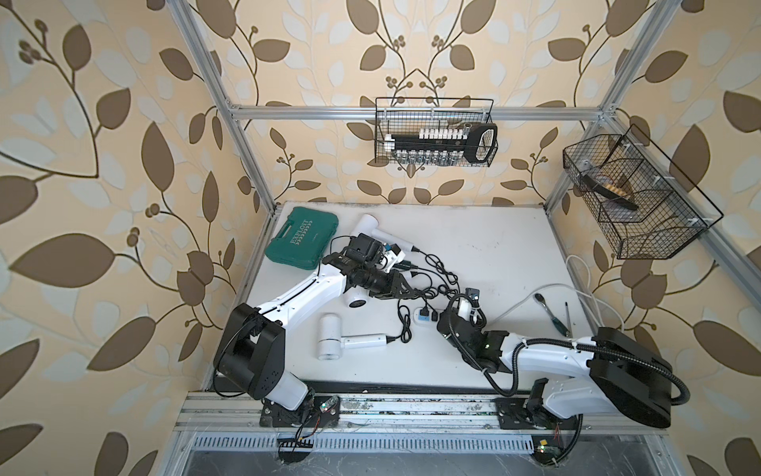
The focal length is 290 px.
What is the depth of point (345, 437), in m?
0.723
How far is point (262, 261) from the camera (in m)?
1.074
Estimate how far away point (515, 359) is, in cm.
56.1
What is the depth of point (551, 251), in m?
1.086
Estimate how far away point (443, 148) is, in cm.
87.3
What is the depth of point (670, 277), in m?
0.727
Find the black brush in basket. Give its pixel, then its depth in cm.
(616, 193), 76.2 cm
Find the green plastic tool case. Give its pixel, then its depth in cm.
(301, 239), 105.6 cm
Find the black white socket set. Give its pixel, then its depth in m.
(478, 143), 0.857 m
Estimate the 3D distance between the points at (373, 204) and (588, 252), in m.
0.829
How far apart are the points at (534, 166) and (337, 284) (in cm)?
91.2
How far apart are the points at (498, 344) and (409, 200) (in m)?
0.752
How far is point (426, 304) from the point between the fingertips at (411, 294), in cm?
9.1
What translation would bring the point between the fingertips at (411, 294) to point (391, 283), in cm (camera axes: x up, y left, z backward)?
4.4, 5.5, 8.1
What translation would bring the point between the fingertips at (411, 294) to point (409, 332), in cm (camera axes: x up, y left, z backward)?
-13.1, 0.1, -8.2
